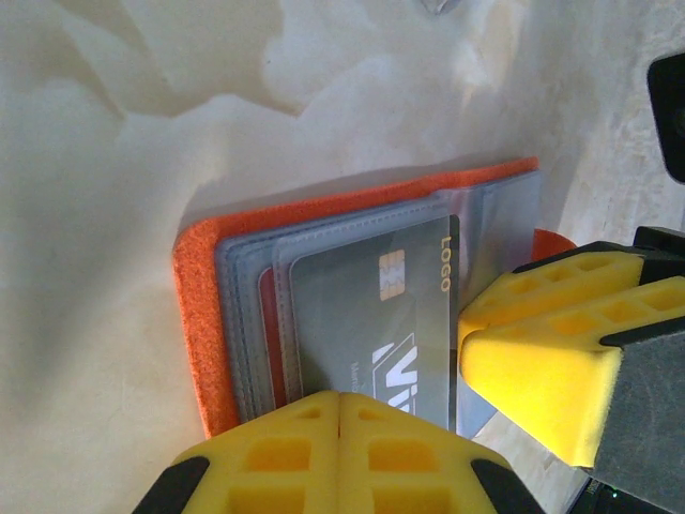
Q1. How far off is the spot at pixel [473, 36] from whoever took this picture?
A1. 4.9 inches.

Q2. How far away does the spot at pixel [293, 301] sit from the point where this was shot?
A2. 3.3 inches.

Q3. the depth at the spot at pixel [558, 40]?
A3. 6.6 inches.

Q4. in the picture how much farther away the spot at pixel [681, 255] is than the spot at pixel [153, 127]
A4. 2.8 inches.

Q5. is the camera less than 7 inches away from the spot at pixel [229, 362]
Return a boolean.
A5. True

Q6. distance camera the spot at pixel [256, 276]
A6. 3.0 inches.

